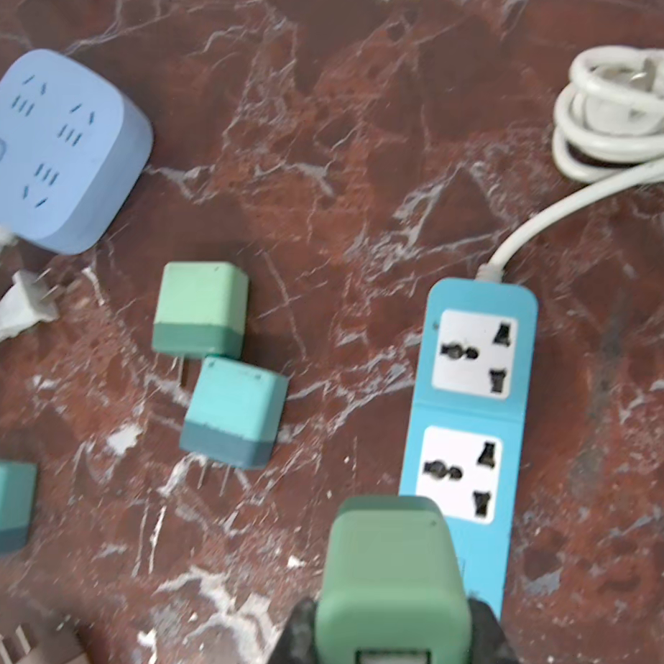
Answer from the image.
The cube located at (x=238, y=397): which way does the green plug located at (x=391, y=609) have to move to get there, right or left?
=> Left
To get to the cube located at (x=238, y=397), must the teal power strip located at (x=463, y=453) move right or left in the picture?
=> Left
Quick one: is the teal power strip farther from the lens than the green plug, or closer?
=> Farther
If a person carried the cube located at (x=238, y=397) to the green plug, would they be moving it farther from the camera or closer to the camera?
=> Closer
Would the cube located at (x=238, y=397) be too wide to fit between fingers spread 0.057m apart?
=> No
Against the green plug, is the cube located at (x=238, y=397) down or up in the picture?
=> Up
